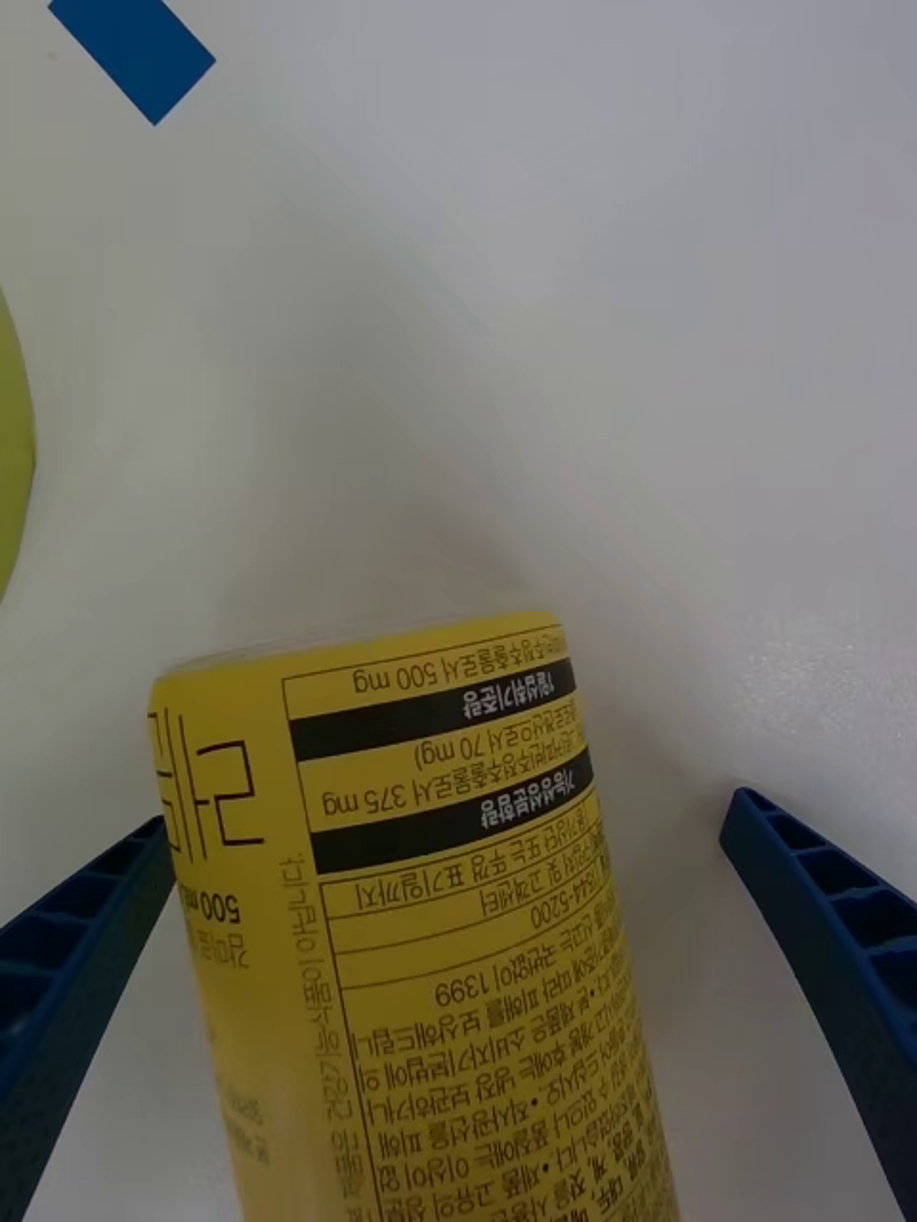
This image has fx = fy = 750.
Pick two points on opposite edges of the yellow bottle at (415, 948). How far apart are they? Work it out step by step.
True size ≈ 5.7 cm
Edge pixels: (201, 990), (616, 909)
Size in pixels = sqrt((616 - 201)^2 + (990 - 909)^2) = 423 px
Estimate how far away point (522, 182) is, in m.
0.15
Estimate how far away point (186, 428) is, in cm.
15.7
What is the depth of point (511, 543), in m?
0.15
